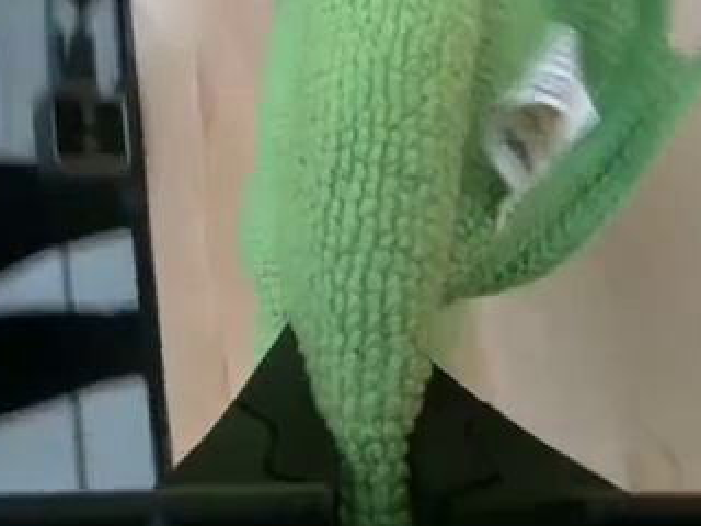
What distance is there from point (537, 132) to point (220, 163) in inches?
9.59

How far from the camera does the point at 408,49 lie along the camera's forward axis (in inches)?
3.26

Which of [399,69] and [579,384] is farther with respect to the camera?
[579,384]

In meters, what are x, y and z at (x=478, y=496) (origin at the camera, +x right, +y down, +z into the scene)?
(0.010, 0.019, 0.060)

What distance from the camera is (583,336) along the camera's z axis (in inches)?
8.76

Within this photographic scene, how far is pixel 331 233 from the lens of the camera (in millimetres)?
81

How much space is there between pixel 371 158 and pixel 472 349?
0.177 metres

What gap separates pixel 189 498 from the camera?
35mm

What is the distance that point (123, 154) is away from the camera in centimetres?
37.5

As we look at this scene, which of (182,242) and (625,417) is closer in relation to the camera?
(625,417)

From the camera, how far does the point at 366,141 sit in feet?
0.268

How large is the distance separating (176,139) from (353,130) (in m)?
0.302

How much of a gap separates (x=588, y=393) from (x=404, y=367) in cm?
15.9

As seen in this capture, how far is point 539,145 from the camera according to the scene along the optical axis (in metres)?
0.117

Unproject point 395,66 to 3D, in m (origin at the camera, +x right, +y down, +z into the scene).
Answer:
(0.005, -0.023, 0.082)

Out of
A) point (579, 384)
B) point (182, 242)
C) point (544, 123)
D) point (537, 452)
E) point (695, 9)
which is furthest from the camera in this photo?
point (182, 242)

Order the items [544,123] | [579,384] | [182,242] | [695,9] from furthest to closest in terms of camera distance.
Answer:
[182,242]
[579,384]
[695,9]
[544,123]

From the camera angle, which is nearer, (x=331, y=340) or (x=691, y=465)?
(x=331, y=340)

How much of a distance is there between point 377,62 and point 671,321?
0.154 meters

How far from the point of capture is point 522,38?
11.7cm

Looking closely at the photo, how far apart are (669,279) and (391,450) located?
15.5 cm

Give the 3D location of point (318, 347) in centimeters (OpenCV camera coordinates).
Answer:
(-0.4, 0.9, 8.1)

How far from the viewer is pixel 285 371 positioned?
0.083 meters
